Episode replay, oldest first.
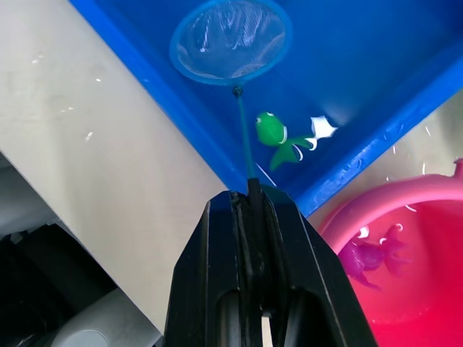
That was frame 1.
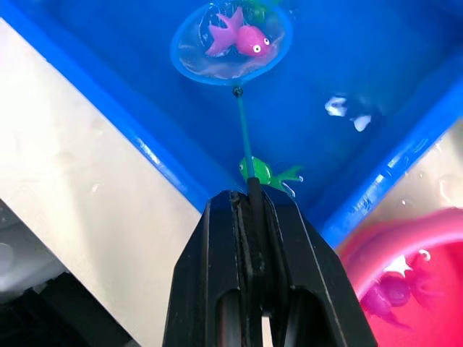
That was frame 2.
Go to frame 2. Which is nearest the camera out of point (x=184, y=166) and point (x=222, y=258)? point (x=222, y=258)
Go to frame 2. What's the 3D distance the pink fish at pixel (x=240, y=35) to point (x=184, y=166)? 8.8 cm
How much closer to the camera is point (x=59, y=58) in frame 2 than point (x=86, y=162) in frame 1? 6.7 cm
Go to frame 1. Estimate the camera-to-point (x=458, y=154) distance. 18.8 cm
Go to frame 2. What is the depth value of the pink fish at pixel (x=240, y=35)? 16.9 cm
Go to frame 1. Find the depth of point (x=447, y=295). 18.3 cm
